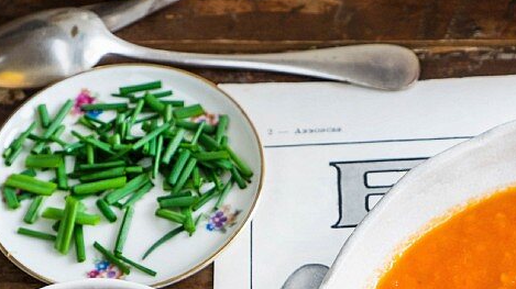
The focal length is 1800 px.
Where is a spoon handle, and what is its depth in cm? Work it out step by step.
Pixel: (299, 62)
Opposite edges: (106, 52), (418, 68)
Span in the image = √((418 - 106)² + (68 - 52)²) = 312 px
Physical span ≈ 12.6 cm
Distance from the camera = focal length · physical span / span in the image = 1800 · 12.6 / 312 = 72.7 cm
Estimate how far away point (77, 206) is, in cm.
69.6
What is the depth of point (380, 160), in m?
0.716
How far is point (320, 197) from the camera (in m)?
0.710
